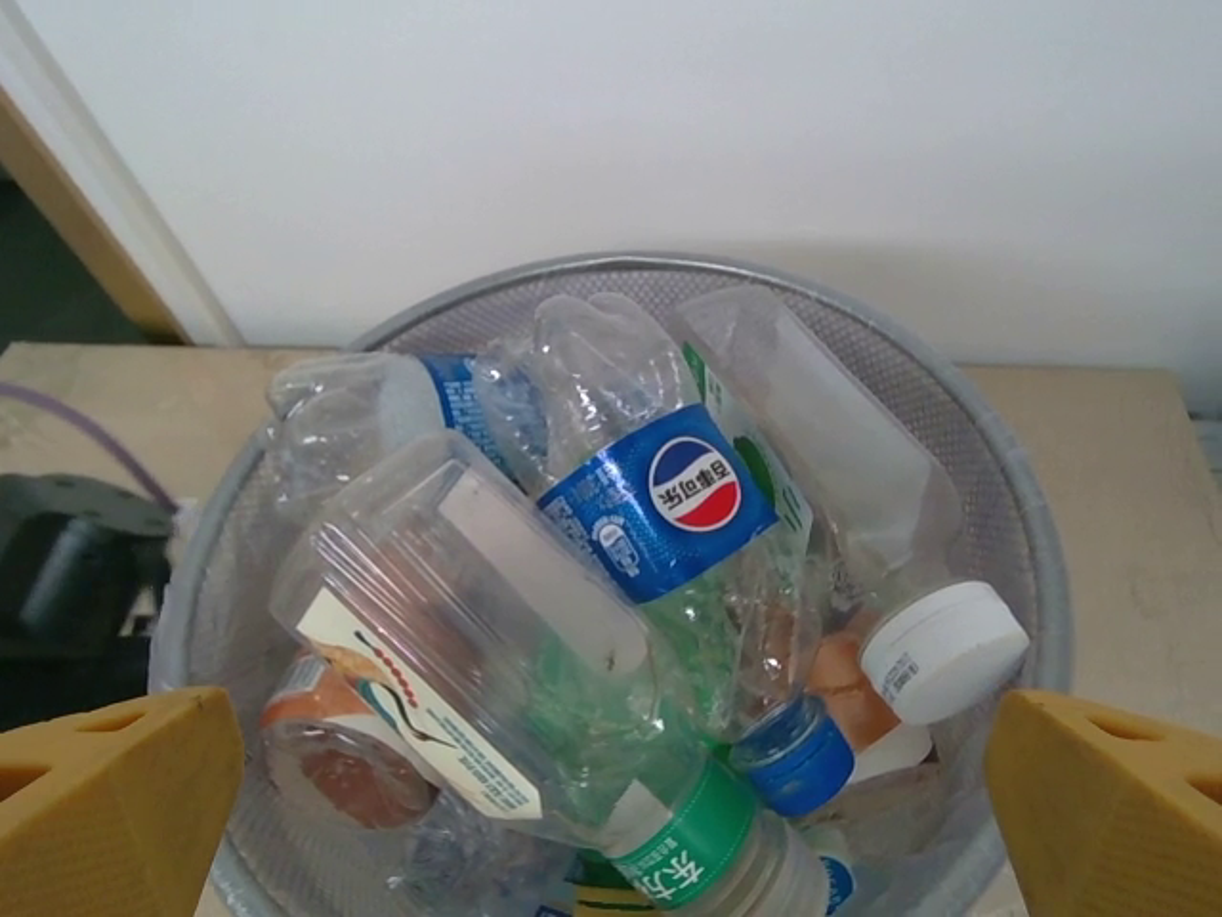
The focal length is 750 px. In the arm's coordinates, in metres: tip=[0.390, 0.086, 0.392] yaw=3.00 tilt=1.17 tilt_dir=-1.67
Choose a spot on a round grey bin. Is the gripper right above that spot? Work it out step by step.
Round grey bin: pixel (965, 392)
Spot straight below the gripper: (670, 906)
Gap right in the picture ≈ 0.103 m
Gap up in the picture ≈ 0.136 m
Picture right, in the arm's axes = (cos(yaw), sin(yaw)) = (cos(3.00), sin(3.00)) = (-0.990, 0.141)
Picture up, in the arm's axes = (-sin(yaw), cos(yaw)) = (-0.141, -0.990)
Move = gap right · picture right + gap up · picture up = 0.103 · (-0.990, 0.141) + 0.136 · (-0.141, -0.990) = (-0.121, -0.120) m
Target = tip + move = (0.390, 0.086) + (-0.121, -0.120) = (0.269, -0.034) m
Length of the move = √((-0.121)² + (-0.120)²) = 0.170 m
Lined up (within 0.02 m)? 0.170 ≥ 0.02, so no
